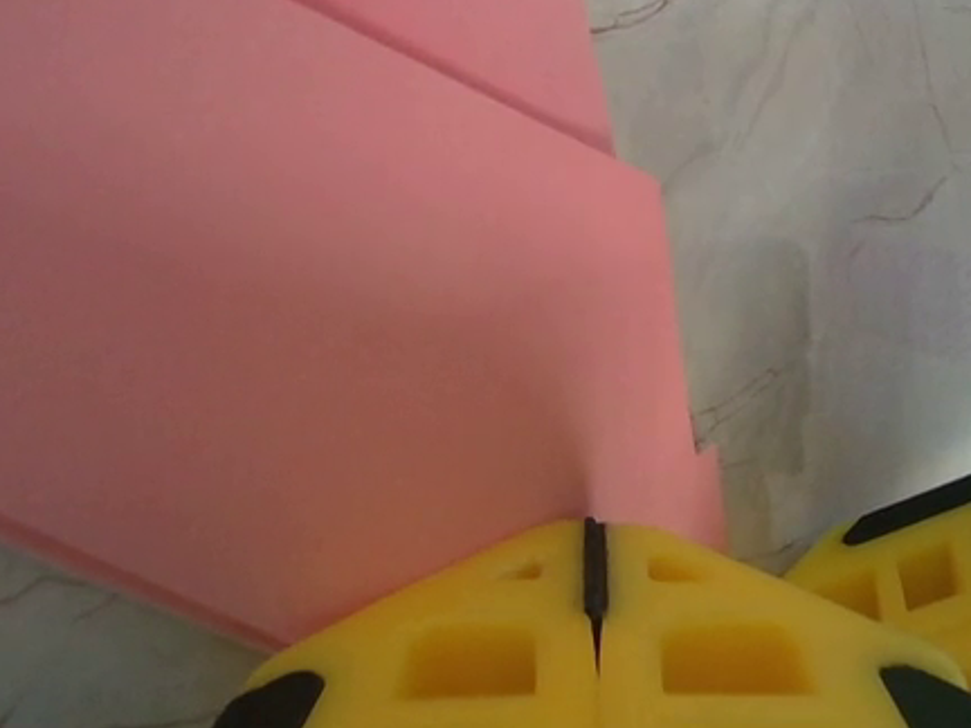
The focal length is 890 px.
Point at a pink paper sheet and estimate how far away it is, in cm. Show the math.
Pixel: (270, 322)
Edges: (102, 573), (366, 42)
Span in pixels = √((366 − 102)² + (573 − 42)²) = 593 px
Physical span ≈ 4.5 cm
Depth = focal length × physical span ÷ span in pixels = 890 × 4.5 ÷ 593 = 6.8 cm
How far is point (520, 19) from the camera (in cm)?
8.3
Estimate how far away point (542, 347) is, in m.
0.09
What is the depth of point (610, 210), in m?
0.09
